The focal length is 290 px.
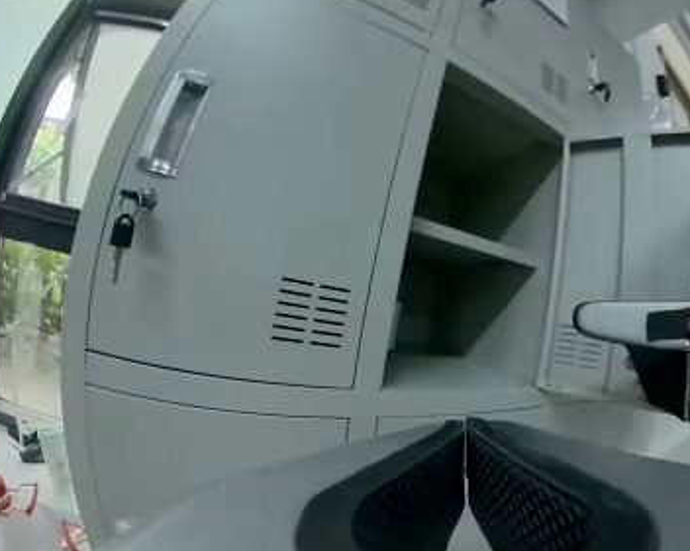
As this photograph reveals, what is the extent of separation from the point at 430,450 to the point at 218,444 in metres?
0.264

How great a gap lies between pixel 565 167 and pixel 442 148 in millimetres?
260

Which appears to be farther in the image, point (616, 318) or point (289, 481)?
point (616, 318)

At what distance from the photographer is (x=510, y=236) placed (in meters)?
0.504

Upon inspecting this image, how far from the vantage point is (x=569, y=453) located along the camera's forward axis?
6.1 centimetres

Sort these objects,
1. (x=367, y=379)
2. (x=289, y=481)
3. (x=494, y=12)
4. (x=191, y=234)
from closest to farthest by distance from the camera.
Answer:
(x=289, y=481), (x=191, y=234), (x=367, y=379), (x=494, y=12)

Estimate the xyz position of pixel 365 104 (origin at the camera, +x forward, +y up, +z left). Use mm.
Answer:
(305, 186, -13)

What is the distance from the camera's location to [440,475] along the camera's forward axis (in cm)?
8.3

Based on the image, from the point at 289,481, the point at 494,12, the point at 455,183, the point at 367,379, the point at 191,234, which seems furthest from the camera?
the point at 455,183

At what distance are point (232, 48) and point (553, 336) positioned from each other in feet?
1.780

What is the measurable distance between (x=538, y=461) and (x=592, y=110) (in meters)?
0.647

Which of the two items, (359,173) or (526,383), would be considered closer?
(359,173)

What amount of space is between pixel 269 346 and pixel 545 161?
1.707ft

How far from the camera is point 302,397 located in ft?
0.949

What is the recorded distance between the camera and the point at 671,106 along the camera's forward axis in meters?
1.704

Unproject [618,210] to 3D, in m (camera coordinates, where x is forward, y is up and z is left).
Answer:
(0.295, 0.098, -0.377)

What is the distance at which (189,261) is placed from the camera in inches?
10.73

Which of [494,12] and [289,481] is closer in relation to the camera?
[289,481]

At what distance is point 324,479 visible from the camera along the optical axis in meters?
0.073

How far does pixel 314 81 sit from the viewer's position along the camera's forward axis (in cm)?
29.4

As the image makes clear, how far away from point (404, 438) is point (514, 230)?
52.2 cm

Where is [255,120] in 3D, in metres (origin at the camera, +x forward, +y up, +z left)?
(0.283, 0.148, 0.093)

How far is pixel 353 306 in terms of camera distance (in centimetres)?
30.1
